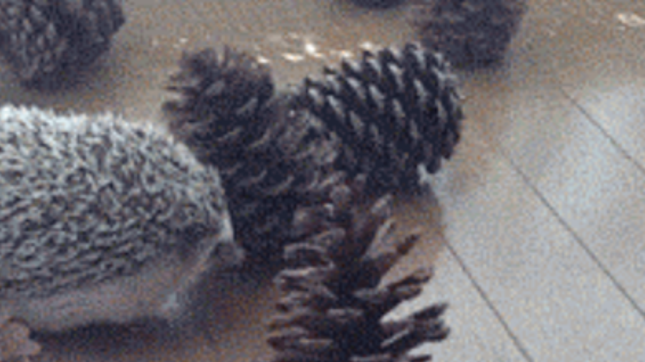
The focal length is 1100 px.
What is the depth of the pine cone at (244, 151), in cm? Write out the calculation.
Endpoints: (180, 57), (289, 241)
Actual span ≈ 12.4 cm
Span in pixels = √((289 − 180)² + (241 − 57)²) = 214 px
Distance = focal length × actual span ÷ span in pixels = 1100 × 12.4 ÷ 214 = 63.7 cm
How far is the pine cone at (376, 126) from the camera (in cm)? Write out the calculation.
Endpoints: (290, 104), (462, 104)
Actual span ≈ 11.0 cm
Span in pixels = 462 − 290 = 172 px
Distance = focal length × actual span ÷ span in pixels = 1100 × 11.0 ÷ 172 = 70.3 cm
